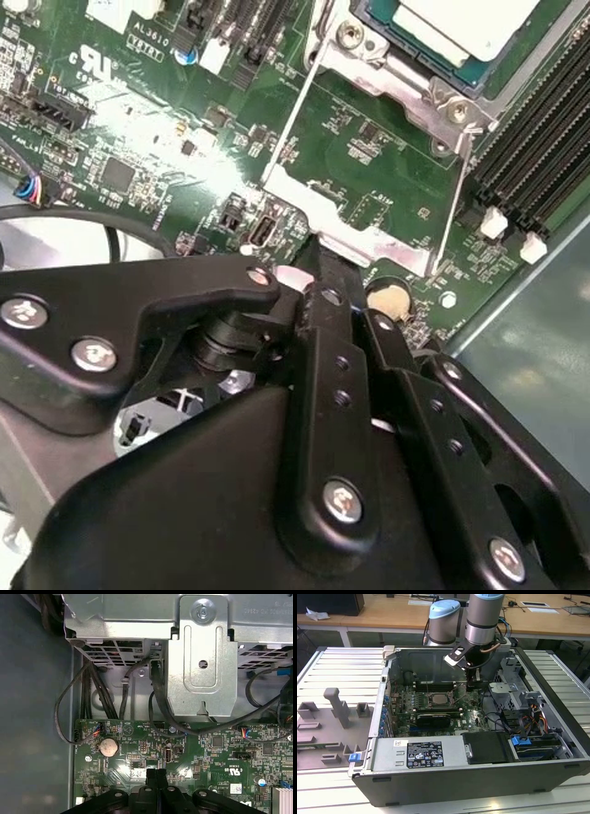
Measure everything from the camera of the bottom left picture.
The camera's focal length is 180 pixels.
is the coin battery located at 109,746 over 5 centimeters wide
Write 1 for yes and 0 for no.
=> 0
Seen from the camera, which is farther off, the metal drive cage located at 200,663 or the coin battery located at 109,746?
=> The coin battery is further.
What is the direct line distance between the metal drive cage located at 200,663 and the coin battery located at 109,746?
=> 13.0 centimeters or so.
